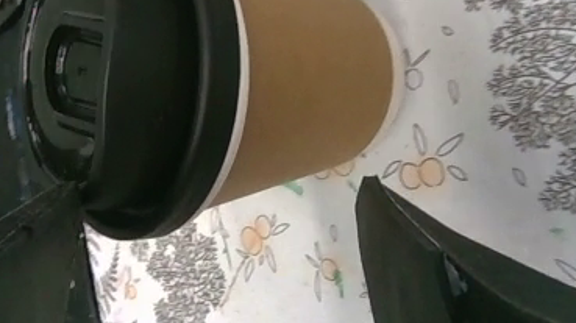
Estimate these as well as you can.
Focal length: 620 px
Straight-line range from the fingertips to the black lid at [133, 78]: 3.8 cm.
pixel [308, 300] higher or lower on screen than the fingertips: Lower.
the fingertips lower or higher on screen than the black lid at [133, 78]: Lower.
